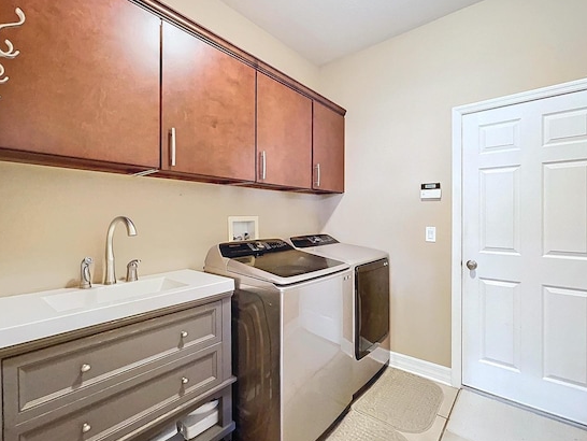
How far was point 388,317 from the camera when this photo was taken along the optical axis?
96.2 inches

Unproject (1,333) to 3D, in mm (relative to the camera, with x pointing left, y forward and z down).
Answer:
(891, 923, 346)

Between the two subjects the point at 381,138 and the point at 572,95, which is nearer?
the point at 572,95

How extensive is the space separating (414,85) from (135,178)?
86.9 inches

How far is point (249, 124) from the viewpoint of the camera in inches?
71.9

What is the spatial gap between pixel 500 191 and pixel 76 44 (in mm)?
2521

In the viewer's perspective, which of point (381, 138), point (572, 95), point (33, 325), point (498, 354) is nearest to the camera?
point (33, 325)

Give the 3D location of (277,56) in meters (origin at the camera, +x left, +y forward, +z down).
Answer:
(0.13, 2.51, -1.47)

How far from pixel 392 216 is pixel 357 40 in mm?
1600

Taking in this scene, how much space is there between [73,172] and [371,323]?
82.3 inches

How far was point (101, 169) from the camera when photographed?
147cm

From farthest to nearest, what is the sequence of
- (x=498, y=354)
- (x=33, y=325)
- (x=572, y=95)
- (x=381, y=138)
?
(x=381, y=138) → (x=498, y=354) → (x=572, y=95) → (x=33, y=325)

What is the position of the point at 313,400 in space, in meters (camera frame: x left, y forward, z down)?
(-0.12, 1.60, 1.00)

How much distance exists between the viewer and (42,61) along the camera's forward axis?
3.56 feet

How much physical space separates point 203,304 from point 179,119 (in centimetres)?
95

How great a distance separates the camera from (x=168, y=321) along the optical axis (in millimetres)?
1309

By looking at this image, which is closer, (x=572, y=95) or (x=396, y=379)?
(x=572, y=95)

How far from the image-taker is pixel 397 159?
2.41m

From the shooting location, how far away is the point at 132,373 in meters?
1.21

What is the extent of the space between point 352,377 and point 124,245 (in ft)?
5.41

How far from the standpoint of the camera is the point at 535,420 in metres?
1.77

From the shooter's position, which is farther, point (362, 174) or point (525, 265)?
point (362, 174)

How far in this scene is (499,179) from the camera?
76.8 inches
